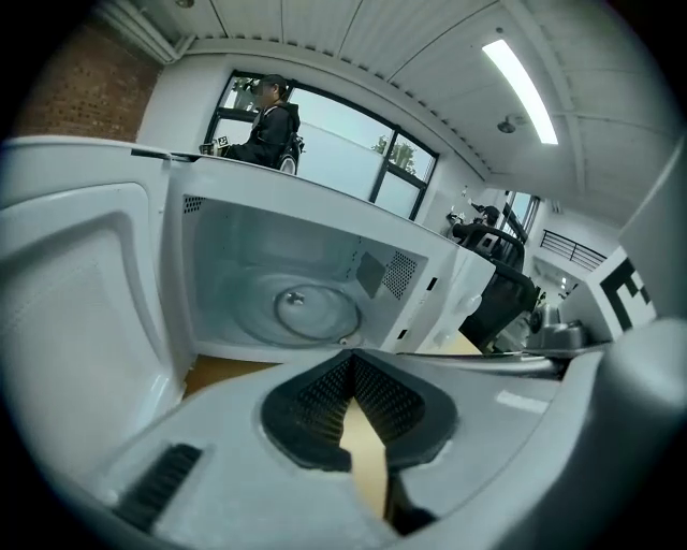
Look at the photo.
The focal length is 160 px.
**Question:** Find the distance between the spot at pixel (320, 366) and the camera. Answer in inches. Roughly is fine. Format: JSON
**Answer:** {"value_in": 3}

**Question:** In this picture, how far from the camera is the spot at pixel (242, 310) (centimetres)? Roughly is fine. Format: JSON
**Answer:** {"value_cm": 25}

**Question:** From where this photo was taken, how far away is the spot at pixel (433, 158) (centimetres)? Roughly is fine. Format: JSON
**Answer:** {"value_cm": 222}

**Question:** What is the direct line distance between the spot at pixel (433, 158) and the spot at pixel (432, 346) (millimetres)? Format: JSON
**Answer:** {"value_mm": 3171}

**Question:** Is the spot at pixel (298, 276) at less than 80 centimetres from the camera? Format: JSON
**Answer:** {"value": true}

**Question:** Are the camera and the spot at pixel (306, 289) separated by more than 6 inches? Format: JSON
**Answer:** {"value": true}

